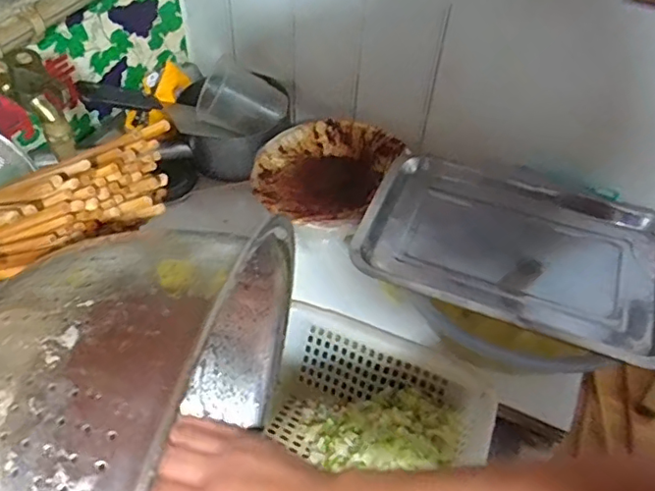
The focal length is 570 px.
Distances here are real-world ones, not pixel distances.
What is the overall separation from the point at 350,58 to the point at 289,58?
97 mm

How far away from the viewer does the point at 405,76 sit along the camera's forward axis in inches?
28.64

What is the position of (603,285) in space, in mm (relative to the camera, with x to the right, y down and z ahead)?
(268, 39, 570)

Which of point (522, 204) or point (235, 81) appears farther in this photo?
point (235, 81)

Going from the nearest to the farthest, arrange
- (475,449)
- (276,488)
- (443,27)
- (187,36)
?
(276,488)
(475,449)
(443,27)
(187,36)

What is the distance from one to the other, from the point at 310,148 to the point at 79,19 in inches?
12.73

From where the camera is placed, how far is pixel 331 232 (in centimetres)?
63.1

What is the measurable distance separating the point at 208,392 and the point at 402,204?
0.322 meters

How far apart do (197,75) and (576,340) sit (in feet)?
2.178

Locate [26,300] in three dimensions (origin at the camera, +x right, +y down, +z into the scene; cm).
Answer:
(-11.7, 2.1, 21.3)

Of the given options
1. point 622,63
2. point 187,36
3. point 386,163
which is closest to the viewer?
point 622,63

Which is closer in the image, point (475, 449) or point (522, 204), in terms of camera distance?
point (475, 449)

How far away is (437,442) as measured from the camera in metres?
0.556

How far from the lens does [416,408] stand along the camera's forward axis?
59.0 centimetres

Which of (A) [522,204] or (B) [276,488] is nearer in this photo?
(B) [276,488]

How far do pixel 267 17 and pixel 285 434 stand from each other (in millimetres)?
533

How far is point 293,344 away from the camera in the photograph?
654 mm

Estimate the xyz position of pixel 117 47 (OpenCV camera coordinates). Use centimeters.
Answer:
(-27.6, -26.0, 72.7)

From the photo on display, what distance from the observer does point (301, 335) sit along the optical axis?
64.6 cm

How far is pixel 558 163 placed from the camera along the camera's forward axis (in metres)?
0.710

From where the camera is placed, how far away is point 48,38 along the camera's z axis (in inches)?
24.77

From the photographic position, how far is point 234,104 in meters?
0.756

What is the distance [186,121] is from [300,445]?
1.434ft
